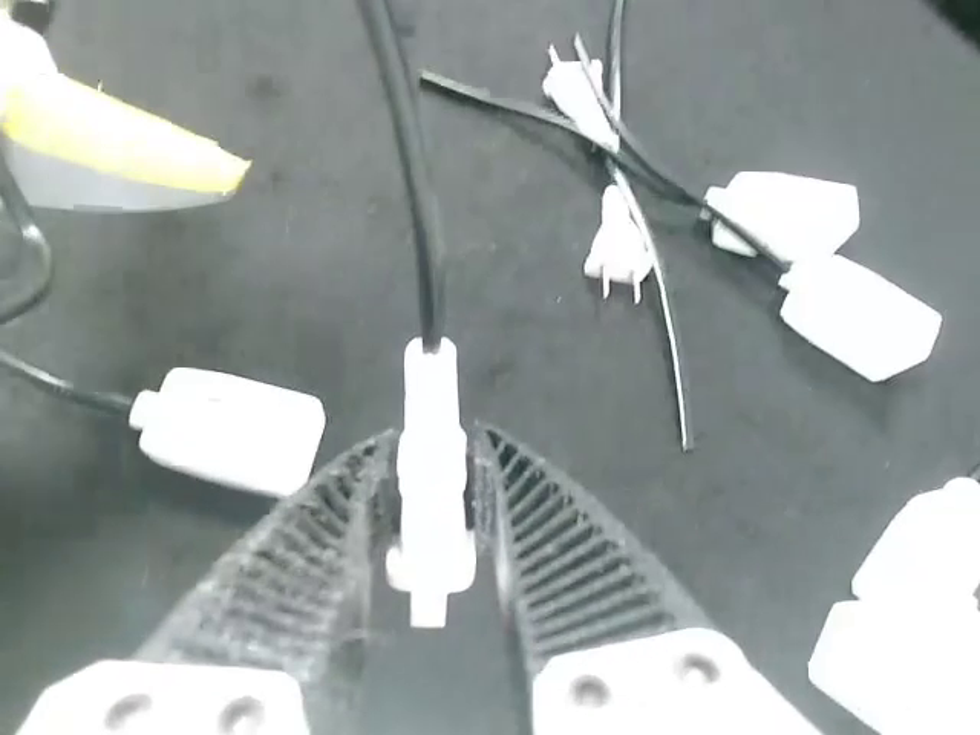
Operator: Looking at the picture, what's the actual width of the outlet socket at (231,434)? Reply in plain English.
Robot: A grasp on the outlet socket at (231,434) requires a jaw opening of about 35 millimeters.
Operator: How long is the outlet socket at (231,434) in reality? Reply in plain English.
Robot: End to end, the outlet socket at (231,434) spans about 62 millimeters.
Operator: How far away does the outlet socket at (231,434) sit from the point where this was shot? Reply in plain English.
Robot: From where the picture was taken, the outlet socket at (231,434) is about 228 millimeters away.
